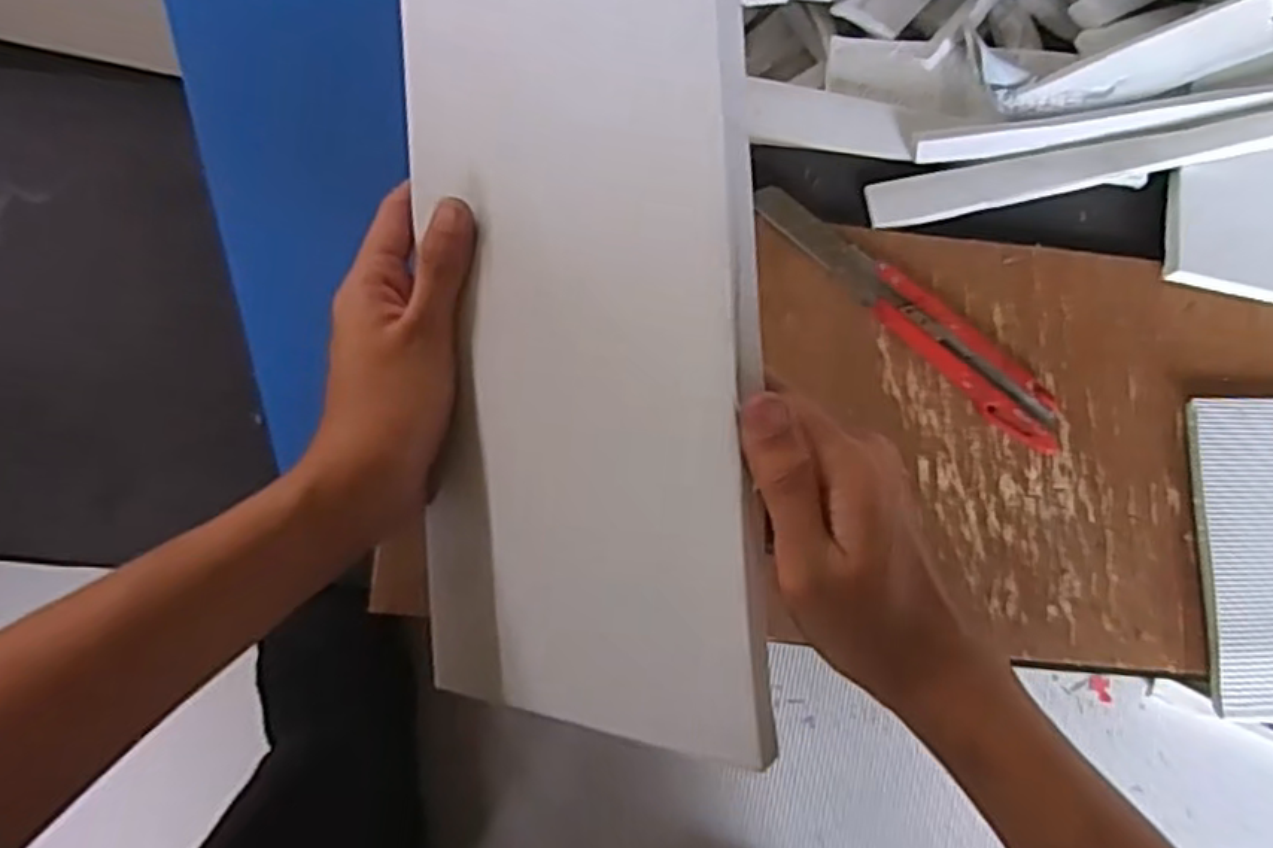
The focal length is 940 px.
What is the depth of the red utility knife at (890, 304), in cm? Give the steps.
Edge pixels: (766, 187), (1061, 446)
Physical span across the view ≈ 21.3 cm
Span in pixels = √((1061 - 766)² + (446 - 187)²) = 393 px
Distance from the camera = focal length × physical span / span in pixels = 940 × 21.3 / 393 = 50.9 cm
